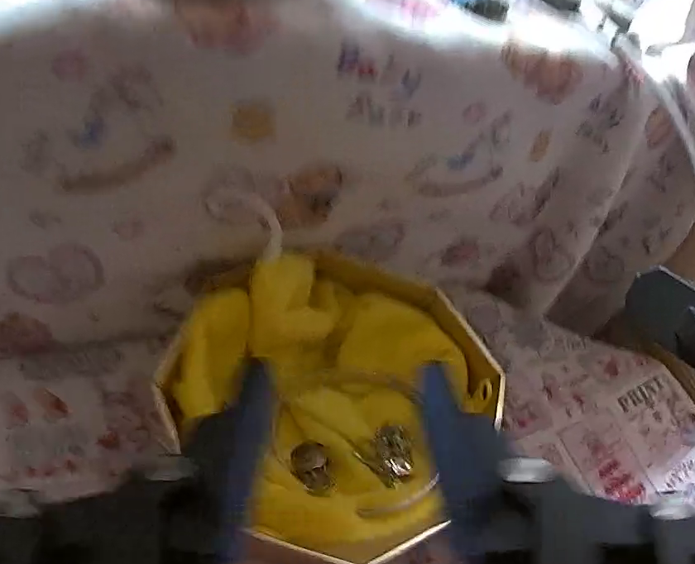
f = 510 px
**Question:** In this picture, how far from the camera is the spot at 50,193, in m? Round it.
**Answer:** Approximately 0.13 metres.

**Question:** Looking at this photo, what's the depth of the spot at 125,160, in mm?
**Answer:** 137 millimetres.

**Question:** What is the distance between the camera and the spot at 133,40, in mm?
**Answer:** That's 110 millimetres.

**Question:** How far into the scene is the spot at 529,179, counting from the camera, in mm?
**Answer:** 224 millimetres or so.

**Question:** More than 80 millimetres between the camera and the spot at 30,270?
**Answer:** yes

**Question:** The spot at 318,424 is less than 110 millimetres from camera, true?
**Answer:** no

